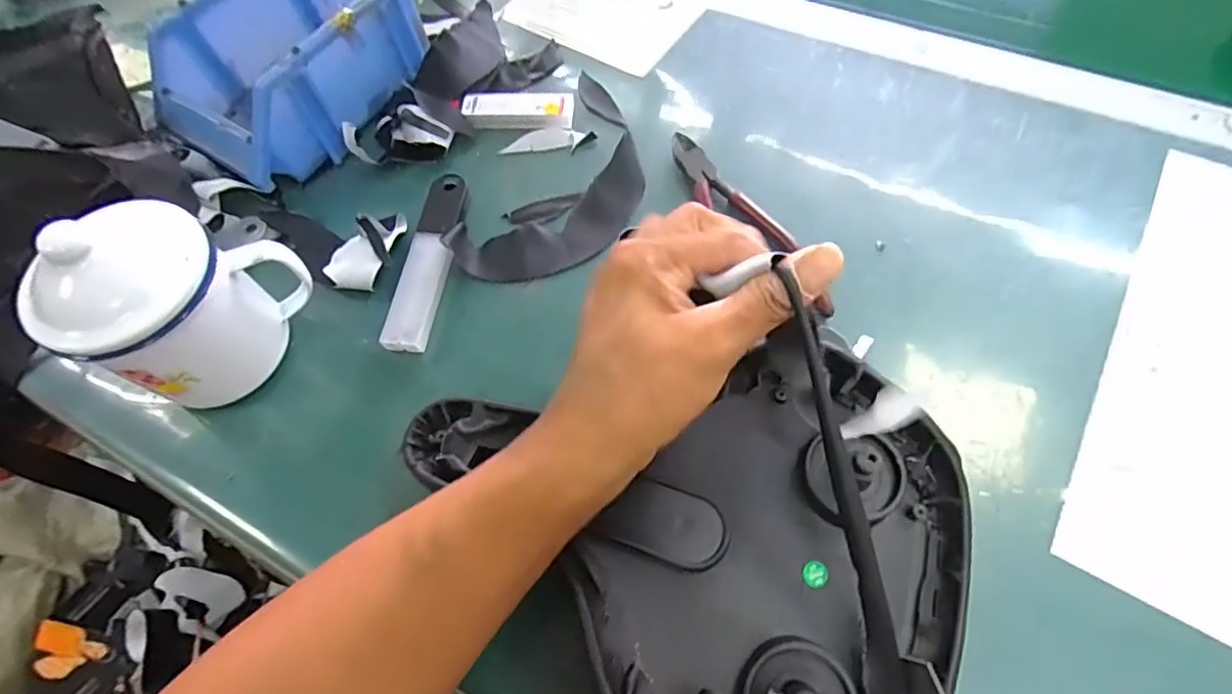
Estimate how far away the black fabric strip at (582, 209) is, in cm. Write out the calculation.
Opposite edges: (613, 98), (466, 273)
Physical span ~ 15.3 cm
Apparent span = sqrt((613 - 466)**2 + (273 - 98)**2) = 229 px
Focal length ~ 580 px
Distance = focal length * physical span / apparent span = 580 * 15.3 / 229 = 38.8 cm
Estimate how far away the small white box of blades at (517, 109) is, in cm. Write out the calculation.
Opposite edges: (461, 111), (574, 111)
Physical span ~ 8.2 cm
Apparent span = 574 - 461 = 113 px
Distance = focal length * physical span / apparent span = 580 * 8.2 / 113 = 42.1 cm
